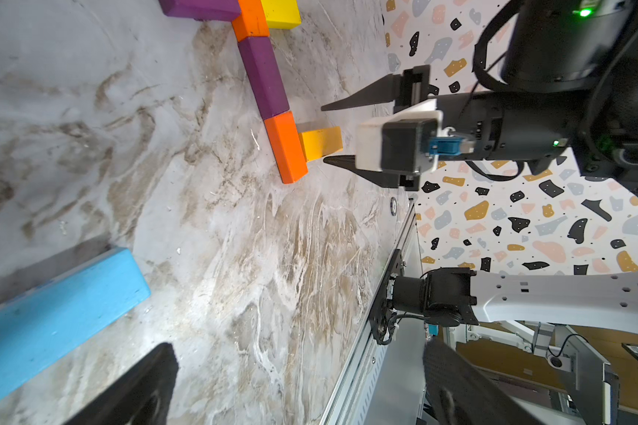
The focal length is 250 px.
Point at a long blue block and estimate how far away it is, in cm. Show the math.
Location: (16, 339)
Edges: (13, 300), (55, 361)
Span in the image = √((55 - 13)² + (361 - 300)²) = 74 px
Physical span ≈ 2.9 cm
Depth = focal length × physical span / span in the image = 250 × 2.9 / 74 = 9.8 cm
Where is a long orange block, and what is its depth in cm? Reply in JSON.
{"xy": [281, 126], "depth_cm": 23.2}
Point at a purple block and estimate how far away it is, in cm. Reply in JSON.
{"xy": [256, 47], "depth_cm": 20.9}
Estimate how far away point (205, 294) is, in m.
0.18
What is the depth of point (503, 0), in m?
0.48
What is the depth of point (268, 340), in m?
0.23
